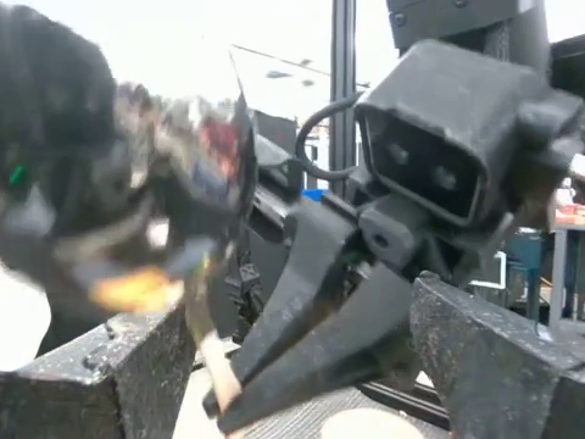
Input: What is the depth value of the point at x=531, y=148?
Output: I'd say 12 cm.
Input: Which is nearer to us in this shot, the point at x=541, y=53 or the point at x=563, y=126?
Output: Pretty sure it's the point at x=563, y=126.
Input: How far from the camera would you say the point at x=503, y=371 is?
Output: 7 cm, roughly.
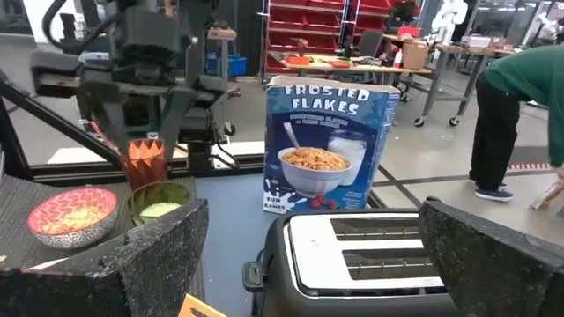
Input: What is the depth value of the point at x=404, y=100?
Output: I'd say 434 cm.
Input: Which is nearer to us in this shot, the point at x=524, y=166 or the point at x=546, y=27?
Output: Pretty sure it's the point at x=524, y=166.
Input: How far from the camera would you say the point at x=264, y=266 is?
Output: 28 cm, roughly.
